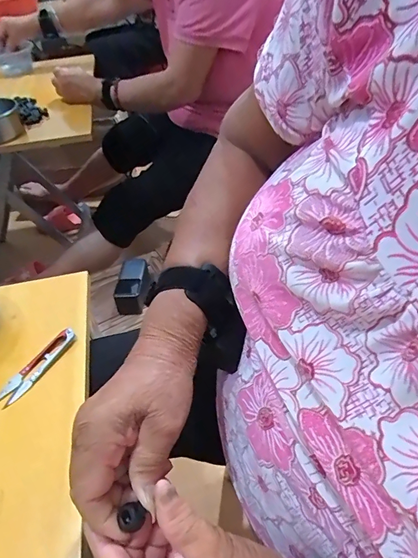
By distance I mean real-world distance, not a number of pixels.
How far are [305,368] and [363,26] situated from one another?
159mm

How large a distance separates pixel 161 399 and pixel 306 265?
13.2 cm

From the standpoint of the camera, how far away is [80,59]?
129.4cm

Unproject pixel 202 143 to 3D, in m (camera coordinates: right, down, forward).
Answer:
(-0.019, -0.348, 1.084)

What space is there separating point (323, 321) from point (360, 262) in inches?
1.48

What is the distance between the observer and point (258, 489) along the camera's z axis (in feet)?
0.889

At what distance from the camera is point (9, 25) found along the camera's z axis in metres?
1.124

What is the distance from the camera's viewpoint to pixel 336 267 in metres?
0.186

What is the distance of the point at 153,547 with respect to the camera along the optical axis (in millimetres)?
251

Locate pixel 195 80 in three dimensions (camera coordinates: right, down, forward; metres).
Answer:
(-0.030, -0.415, 0.891)

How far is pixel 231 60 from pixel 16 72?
69.8 cm

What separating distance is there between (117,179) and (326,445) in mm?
1478

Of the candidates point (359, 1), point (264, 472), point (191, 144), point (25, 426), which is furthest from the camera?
point (191, 144)

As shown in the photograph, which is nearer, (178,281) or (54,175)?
(178,281)

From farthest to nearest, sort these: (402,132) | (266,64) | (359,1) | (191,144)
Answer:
(191,144) → (266,64) → (359,1) → (402,132)

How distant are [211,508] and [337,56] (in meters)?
0.731

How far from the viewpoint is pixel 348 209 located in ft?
0.618

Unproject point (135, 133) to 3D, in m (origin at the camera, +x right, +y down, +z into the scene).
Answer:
(-0.229, -0.441, 1.274)

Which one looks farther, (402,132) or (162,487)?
(162,487)

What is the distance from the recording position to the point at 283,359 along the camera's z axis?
0.221 m

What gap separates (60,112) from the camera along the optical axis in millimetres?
971

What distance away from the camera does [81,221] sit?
1.468 metres
